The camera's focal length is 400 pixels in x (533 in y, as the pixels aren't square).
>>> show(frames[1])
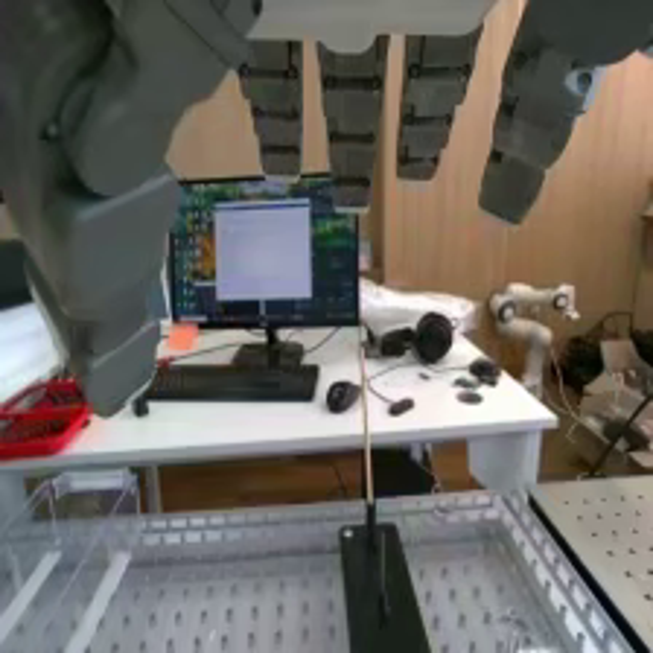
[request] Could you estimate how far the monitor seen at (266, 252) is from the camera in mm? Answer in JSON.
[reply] {"estimate_mm": 1124}
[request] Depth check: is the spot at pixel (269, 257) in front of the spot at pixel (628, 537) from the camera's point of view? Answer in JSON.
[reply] {"estimate": false}
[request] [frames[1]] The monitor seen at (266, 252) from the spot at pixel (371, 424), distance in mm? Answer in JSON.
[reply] {"estimate_mm": 496}
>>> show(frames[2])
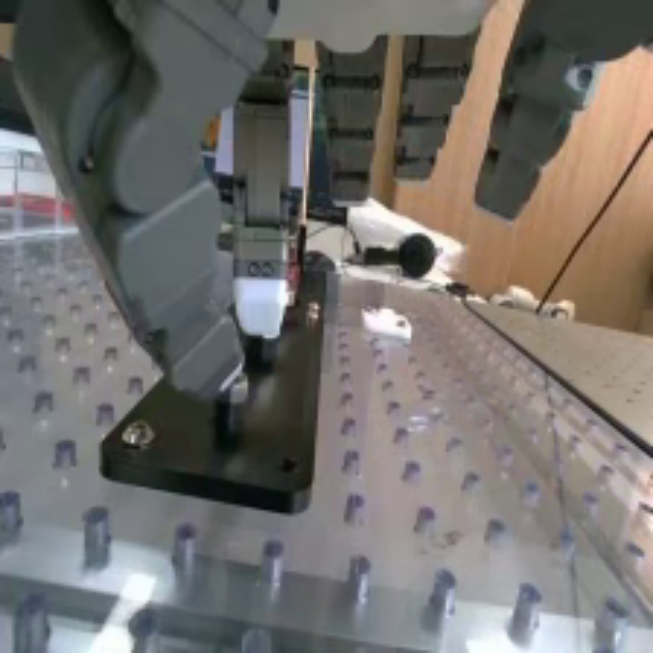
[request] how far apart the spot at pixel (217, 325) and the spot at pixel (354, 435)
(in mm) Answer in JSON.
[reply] {"estimate_mm": 95}
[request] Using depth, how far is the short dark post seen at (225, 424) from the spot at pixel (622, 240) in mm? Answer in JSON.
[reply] {"estimate_mm": 3436}
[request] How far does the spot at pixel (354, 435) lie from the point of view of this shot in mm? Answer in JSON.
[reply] {"estimate_mm": 176}
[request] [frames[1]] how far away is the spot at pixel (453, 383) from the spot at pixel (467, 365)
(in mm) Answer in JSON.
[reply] {"estimate_mm": 116}
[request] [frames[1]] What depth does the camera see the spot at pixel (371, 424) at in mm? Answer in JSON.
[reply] {"estimate_mm": 846}
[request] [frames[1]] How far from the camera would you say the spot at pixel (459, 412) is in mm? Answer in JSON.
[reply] {"estimate_mm": 875}
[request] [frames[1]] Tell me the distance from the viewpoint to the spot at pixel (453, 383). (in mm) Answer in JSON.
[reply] {"estimate_mm": 1007}
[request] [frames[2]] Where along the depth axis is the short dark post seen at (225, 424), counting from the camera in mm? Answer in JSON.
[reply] {"estimate_mm": 147}
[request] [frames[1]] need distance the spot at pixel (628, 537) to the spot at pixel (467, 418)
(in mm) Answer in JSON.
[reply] {"estimate_mm": 399}
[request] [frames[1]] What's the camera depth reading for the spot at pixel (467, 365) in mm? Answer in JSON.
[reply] {"estimate_mm": 1097}
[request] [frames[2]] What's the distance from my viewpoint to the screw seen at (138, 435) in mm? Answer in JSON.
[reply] {"estimate_mm": 133}
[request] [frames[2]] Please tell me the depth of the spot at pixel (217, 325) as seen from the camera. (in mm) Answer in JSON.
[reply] {"estimate_mm": 96}
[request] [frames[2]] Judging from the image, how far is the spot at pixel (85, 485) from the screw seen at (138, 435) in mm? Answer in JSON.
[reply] {"estimate_mm": 18}
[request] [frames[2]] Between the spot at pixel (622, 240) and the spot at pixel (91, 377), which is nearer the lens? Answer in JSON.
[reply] {"estimate": "spot at pixel (91, 377)"}
